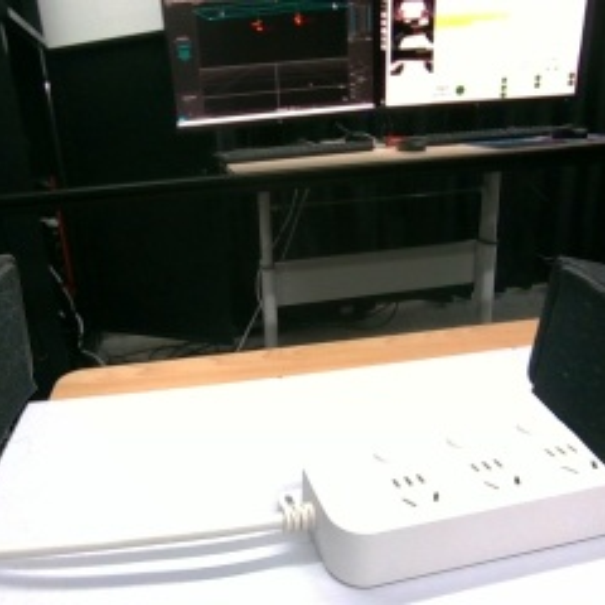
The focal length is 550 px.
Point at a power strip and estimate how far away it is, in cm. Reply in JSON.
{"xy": [457, 502], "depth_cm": 24.4}
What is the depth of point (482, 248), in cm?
182.8
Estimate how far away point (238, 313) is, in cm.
215.8
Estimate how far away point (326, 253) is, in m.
2.251
